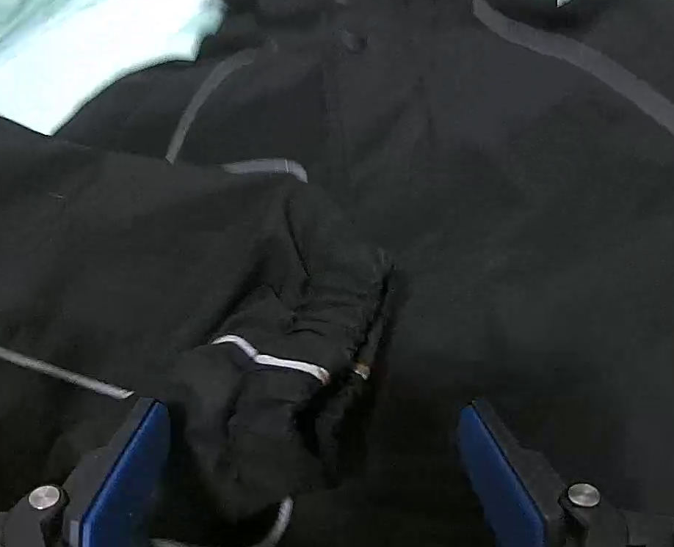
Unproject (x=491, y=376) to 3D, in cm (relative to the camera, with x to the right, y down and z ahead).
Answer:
(4.8, 3.1, 13.1)

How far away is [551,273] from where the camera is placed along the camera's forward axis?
13.8 centimetres

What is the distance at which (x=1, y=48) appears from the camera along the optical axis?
57.5 cm

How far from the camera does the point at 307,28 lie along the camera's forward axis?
22.6 cm

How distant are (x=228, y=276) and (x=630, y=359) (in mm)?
137

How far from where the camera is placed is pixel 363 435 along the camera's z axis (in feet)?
0.440

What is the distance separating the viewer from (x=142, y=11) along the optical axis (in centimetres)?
39.1

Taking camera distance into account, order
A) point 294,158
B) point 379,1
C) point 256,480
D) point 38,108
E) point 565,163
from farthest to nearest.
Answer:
1. point 38,108
2. point 379,1
3. point 294,158
4. point 565,163
5. point 256,480

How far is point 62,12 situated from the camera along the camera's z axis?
50.7cm

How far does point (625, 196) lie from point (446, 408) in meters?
0.100

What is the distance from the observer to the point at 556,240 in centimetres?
14.1

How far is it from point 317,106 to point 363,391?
120 millimetres

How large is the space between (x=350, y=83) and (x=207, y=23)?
8.74 inches

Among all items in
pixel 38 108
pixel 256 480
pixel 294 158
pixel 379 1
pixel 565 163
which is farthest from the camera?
pixel 38 108

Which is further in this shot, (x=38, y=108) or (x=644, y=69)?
(x=38, y=108)

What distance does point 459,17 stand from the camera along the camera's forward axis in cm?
20.1

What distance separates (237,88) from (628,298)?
0.187m

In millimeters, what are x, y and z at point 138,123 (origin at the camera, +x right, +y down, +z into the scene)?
(-104, -80, 213)

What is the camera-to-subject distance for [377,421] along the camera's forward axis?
0.135 meters

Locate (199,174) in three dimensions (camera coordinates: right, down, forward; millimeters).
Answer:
(-54, -39, 170)

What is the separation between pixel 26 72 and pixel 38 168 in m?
0.408

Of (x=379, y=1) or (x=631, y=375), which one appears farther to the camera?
(x=379, y=1)

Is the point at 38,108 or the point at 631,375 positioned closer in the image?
the point at 631,375
